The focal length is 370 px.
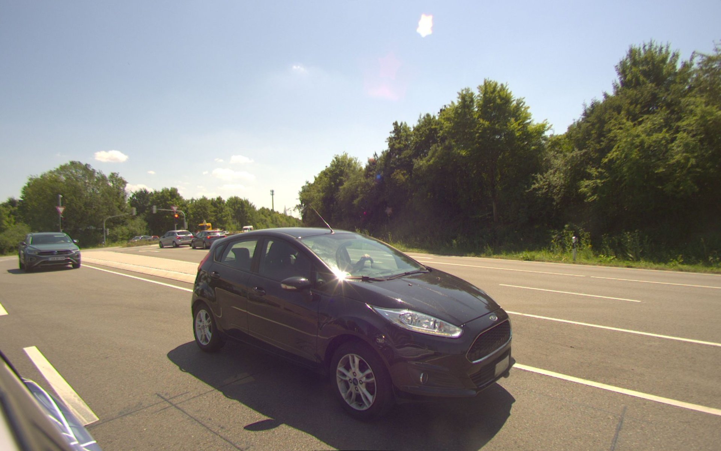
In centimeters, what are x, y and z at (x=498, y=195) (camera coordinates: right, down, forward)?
(937, -183, 2439)

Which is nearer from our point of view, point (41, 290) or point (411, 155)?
point (41, 290)

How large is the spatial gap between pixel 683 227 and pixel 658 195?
5.75 feet

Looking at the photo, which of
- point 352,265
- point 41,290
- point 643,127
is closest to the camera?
point 352,265

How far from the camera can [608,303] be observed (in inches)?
293

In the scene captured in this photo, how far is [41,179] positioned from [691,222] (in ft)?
285

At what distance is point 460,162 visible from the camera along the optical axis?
2494 centimetres

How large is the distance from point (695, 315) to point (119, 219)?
85589 millimetres

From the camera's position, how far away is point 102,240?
69.9 meters

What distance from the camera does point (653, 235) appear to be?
17709 mm

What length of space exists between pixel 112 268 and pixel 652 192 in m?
24.6

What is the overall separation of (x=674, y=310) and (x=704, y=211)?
14.6 metres

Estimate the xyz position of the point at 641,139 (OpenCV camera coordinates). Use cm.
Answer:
(1275, -364, 1665)

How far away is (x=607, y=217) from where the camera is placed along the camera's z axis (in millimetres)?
20922

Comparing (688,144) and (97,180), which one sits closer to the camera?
(688,144)

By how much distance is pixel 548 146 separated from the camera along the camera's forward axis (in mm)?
25327

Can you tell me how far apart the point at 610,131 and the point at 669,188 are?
152 inches

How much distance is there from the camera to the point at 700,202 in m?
18.9

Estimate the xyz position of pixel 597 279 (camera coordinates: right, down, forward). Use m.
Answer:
(7.33, 1.62, 11.33)

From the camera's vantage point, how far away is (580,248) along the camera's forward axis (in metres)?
19.2

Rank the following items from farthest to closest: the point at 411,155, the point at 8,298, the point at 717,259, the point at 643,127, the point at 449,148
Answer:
the point at 411,155 > the point at 449,148 > the point at 643,127 > the point at 717,259 > the point at 8,298

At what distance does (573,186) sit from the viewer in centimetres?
2122

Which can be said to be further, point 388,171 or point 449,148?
point 388,171
